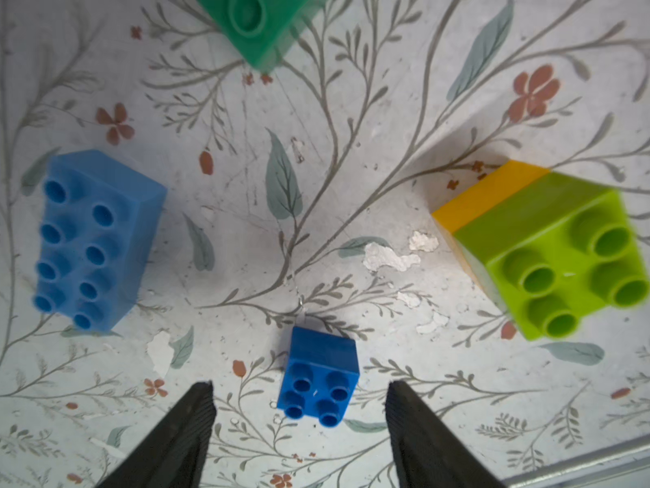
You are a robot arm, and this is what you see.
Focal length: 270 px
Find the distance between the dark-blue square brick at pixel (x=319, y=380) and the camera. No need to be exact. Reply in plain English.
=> About 12 cm from the camera.
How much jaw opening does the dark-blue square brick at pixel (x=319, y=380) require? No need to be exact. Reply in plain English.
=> I'd say 3 cm.
